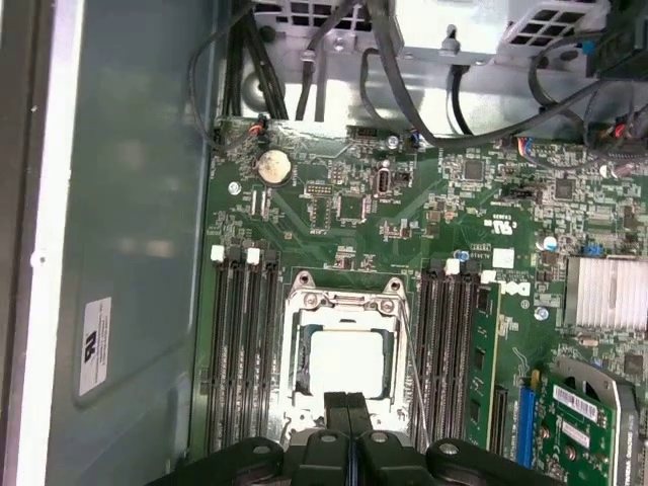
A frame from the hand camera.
Question: Check if the cpu at (351,362) is closer to camera than the spot at (28,287). True or false?
Answer: false

Question: Find the distance between the socket at (346,300) and the camera. Use centimeters. Round it. Tell me briefly.
Answer: Roughly 24cm.

Question: Give the depth of the motherboard at (405,213) relative to the camera. Use centimeters. Round it. Tell me briefly.
Answer: Somewhere near 25cm.

Question: Am I right that the spot at (129,60) is closer to the camera than the spot at (75,249), or not? True or false?
Answer: false

Question: From the camera's point of view, is the spot at (308,176) more than 50cm away? True or false?
Answer: false

